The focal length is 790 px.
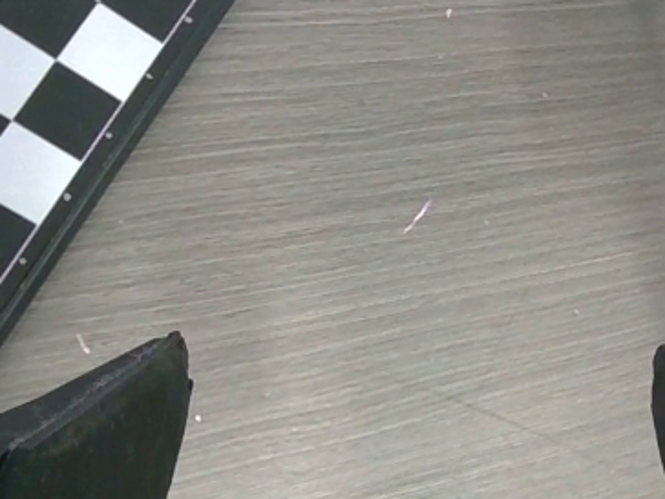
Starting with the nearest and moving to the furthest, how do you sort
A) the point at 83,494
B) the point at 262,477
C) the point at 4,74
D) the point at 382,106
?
the point at 83,494 < the point at 4,74 < the point at 262,477 < the point at 382,106

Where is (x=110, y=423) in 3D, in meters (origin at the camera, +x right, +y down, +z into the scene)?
(-0.031, 0.025, 0.118)

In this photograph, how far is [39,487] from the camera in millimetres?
98

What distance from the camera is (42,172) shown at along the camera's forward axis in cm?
38.8

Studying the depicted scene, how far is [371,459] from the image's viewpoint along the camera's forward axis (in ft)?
1.405

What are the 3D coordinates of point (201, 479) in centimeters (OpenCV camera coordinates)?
(-6.5, 11.7, 40.9)

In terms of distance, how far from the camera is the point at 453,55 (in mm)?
460

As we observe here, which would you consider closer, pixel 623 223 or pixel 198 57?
pixel 198 57

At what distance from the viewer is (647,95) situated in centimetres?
48.6

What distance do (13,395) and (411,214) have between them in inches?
8.71

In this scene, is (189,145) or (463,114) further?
(463,114)

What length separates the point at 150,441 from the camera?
13.4 centimetres

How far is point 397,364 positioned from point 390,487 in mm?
67

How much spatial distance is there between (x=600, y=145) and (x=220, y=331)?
254mm

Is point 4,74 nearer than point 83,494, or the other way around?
point 83,494

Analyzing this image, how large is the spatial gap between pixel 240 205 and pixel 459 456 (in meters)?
0.184

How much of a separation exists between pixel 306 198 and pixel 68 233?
120 millimetres

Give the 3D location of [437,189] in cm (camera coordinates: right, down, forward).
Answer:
(6.1, -3.5, 45.1)

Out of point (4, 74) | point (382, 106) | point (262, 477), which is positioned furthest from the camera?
point (382, 106)

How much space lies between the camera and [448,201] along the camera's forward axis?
17.77 inches

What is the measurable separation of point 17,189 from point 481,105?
0.251 m

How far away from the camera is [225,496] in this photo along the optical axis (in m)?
0.411

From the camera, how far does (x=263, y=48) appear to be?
43.6 centimetres
